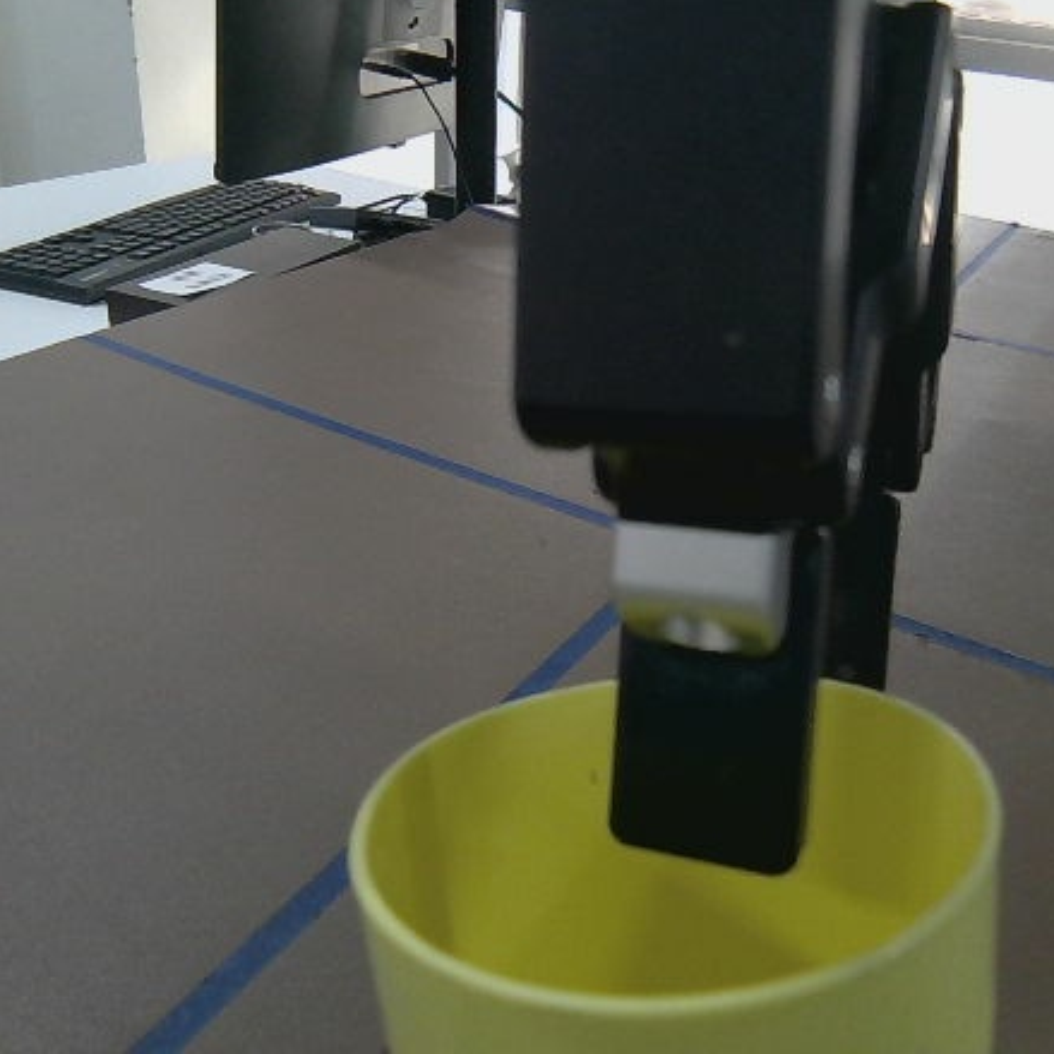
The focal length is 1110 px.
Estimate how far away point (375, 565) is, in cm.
47.1
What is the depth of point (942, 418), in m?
0.666
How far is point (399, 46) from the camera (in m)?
1.010
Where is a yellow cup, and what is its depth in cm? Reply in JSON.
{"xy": [524, 935], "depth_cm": 15.6}
